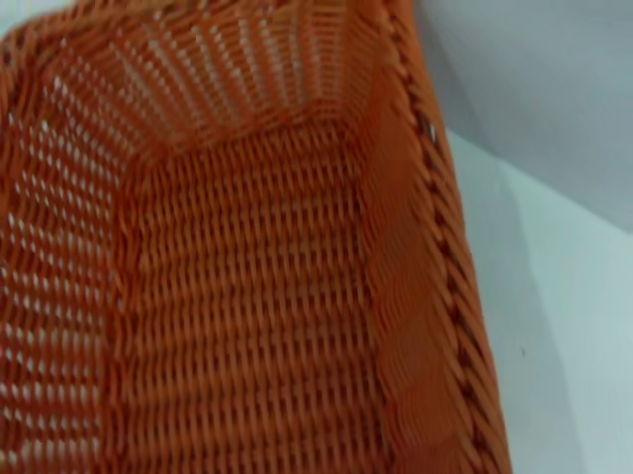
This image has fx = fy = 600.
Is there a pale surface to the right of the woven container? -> Yes, there is.
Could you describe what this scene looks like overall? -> The camera looks down into an empty, woven orange-brown basket with a braided rim. To its right are plain, pale white or grey surfaces. The picture is somewhat blurry.
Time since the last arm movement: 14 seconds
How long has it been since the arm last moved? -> 14 seconds
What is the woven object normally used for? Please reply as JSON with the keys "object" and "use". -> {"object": "basket", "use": "holding, storing or carrying items"}
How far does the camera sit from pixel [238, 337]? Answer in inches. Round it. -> 11 in.
